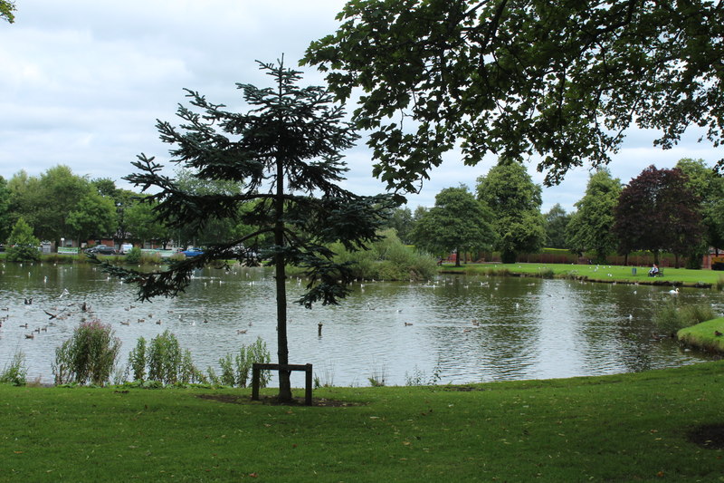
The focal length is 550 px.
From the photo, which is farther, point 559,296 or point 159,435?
point 559,296

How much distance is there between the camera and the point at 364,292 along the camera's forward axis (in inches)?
1788

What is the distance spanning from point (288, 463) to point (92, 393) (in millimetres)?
5999

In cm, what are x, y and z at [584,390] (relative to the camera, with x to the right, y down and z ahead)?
(491, 328, 1218)

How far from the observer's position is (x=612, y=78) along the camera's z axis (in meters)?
10.1

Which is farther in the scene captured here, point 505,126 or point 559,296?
point 559,296

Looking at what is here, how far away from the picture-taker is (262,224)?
11789 mm

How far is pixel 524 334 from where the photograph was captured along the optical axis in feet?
86.8

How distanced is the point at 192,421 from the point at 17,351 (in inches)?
584

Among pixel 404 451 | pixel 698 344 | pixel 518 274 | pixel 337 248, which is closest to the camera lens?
pixel 404 451

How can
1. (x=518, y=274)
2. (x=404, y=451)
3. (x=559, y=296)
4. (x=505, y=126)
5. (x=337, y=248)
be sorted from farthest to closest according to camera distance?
(x=518, y=274)
(x=337, y=248)
(x=559, y=296)
(x=505, y=126)
(x=404, y=451)

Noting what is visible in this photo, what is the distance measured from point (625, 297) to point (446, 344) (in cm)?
2498

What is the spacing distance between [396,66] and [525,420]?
588 centimetres

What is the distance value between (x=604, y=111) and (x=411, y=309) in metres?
24.1

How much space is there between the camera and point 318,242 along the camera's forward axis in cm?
1184

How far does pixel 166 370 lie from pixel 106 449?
366 inches

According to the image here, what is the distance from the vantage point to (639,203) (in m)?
61.2

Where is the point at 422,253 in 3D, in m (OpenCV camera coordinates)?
(6.88, 1.34, 62.97)

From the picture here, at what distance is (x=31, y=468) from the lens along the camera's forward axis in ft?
19.9

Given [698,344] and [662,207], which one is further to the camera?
[662,207]

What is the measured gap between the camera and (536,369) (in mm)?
19312

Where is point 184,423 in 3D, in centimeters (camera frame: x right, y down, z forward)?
(-267, 273, 828)

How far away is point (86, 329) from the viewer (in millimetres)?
15422
